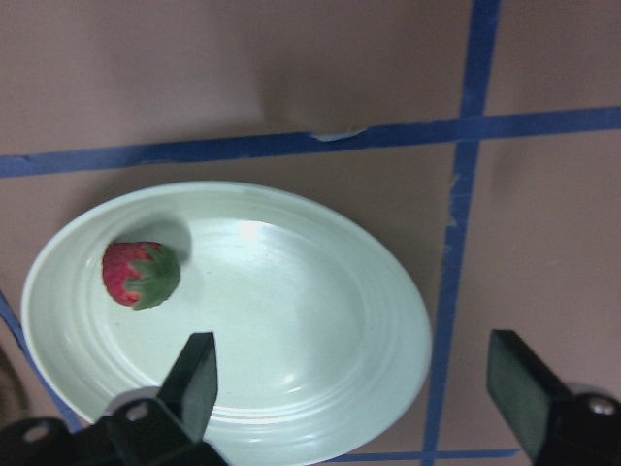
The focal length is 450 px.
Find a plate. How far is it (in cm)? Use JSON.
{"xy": [313, 313], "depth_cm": 23.3}
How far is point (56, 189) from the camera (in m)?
0.201
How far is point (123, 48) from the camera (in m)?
0.167
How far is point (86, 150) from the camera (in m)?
0.190
